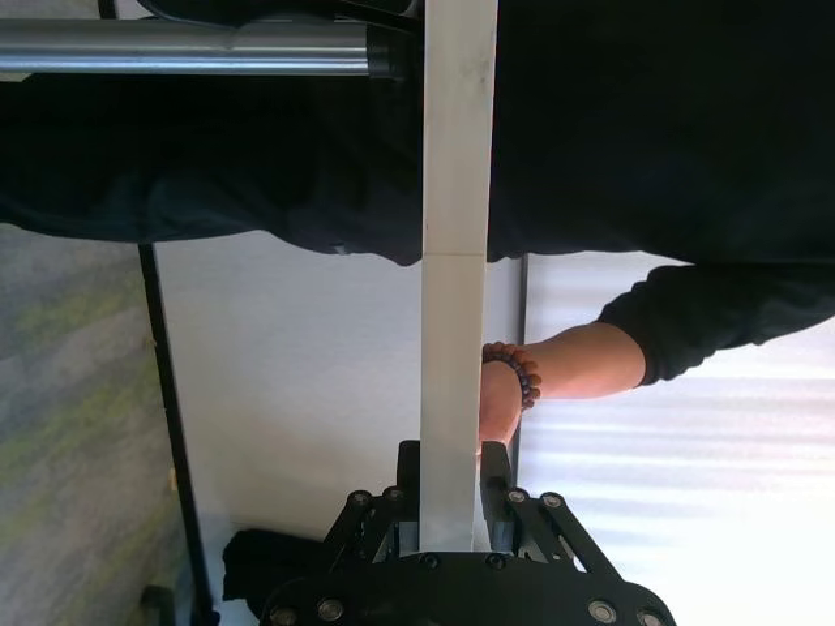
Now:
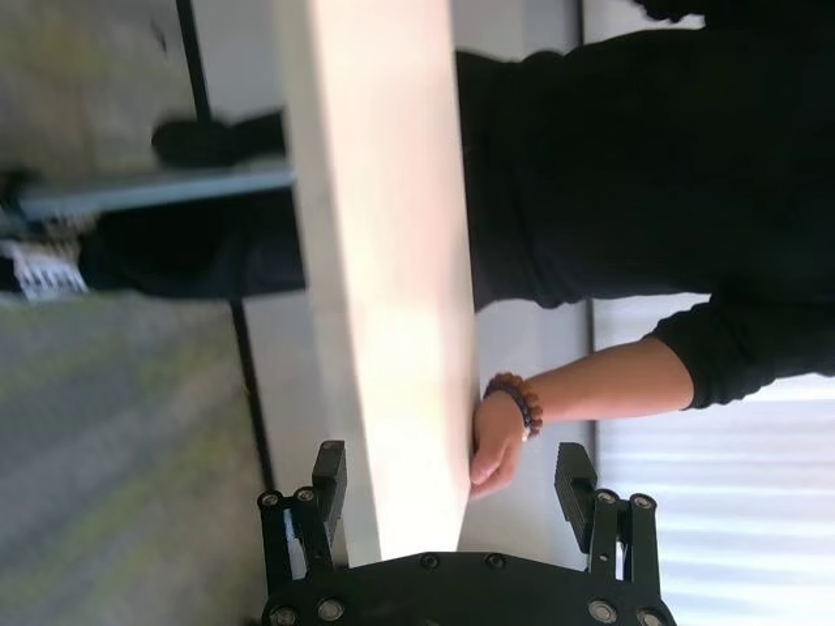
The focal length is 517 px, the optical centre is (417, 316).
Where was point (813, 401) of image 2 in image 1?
[721, 377]
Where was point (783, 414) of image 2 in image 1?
[693, 389]
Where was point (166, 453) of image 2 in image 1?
[53, 408]
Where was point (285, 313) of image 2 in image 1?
[200, 261]
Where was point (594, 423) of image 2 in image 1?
hidden
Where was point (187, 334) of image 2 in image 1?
[82, 277]
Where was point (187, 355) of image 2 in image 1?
[82, 300]
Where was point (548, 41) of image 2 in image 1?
out of view
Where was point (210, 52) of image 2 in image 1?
out of view
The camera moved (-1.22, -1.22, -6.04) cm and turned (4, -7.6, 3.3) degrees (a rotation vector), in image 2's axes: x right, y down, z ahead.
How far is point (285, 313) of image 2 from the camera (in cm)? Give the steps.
Same point in image 1: (200, 261)
Lens distortion: small
Without the rotation = (200, 261) rotated by (-4, 7.6, -3.3) degrees = (276, 309)
Parallax in x = 276 − 285 = -9 px, too small to triangulate
Estimated depth ≈ 149.2 cm
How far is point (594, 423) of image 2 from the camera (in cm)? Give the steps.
Same point in image 1: hidden, so can't triangulate
Estimated depth ≈ 134.8 cm
